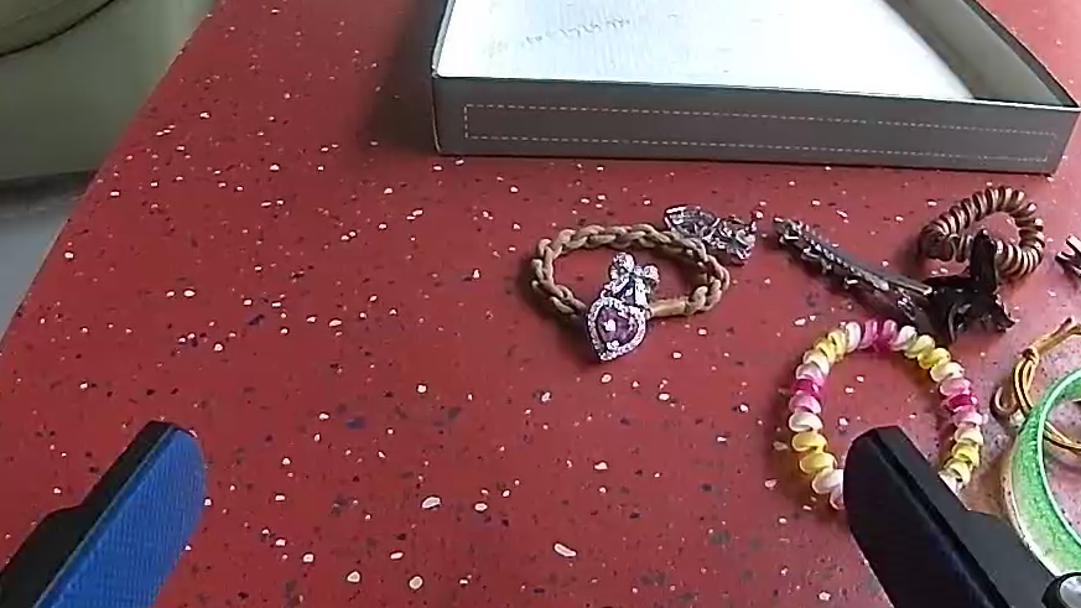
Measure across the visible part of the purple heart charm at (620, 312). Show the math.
Real size ≈ 3.2 cm
Opposite edges: (598, 358), (644, 265)
Size in the image = √((644 − 598)² + (358 − 265)²) = 104 px
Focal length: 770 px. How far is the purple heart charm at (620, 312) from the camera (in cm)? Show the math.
Distance from the camera = focal length × real size / size in the image = 770 × 3.2 / 104 = 23.7 cm
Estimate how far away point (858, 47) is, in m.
0.388
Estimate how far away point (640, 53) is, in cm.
37.0
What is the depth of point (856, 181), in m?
0.296
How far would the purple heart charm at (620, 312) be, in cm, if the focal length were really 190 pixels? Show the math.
Distance from the camera = focal length × real size / size in the image = 190 × 3.2 / 104 = 5.8 cm
